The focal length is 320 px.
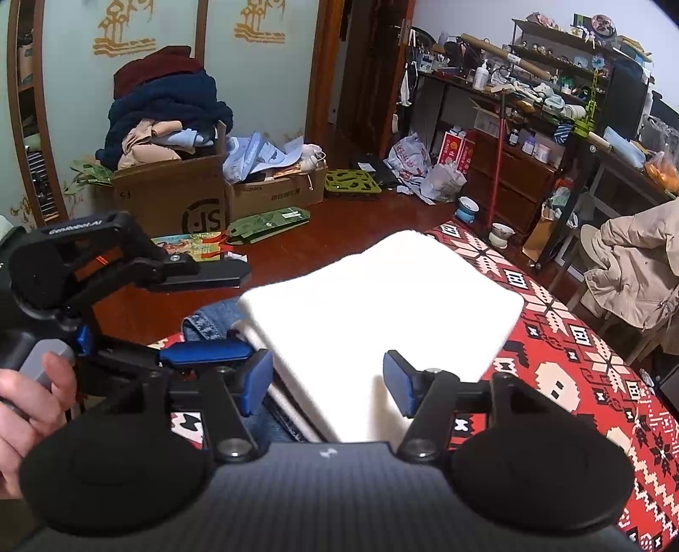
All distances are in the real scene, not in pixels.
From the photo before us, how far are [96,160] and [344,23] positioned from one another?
7.860ft

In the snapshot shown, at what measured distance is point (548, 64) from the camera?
1.12 m

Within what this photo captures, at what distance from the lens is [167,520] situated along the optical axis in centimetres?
3.3

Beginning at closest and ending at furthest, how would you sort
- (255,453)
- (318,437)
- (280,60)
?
(255,453), (318,437), (280,60)

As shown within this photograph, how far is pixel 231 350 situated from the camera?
0.19 m

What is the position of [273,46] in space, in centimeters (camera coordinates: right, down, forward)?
(-25.4, -108.9, 117.2)

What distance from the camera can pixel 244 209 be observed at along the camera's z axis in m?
1.22

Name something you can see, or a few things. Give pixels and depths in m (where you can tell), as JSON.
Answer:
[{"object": "folded cream sweater", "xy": [382, 306], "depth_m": 0.216}, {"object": "beige coat", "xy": [637, 272]}, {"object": "red patterned cover", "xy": [573, 361], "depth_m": 0.291}]

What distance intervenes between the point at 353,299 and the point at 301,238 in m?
1.08

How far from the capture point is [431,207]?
5.564 feet

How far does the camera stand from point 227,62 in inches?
43.32

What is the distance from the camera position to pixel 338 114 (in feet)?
8.43

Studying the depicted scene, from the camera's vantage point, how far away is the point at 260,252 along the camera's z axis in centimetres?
117.4

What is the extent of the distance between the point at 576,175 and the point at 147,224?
1.91 m

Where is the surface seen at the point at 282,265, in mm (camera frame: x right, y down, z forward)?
(-163, -49, 1143)

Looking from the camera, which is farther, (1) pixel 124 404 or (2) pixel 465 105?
(2) pixel 465 105

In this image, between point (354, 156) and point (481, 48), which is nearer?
point (481, 48)

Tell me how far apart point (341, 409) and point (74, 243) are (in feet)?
0.55
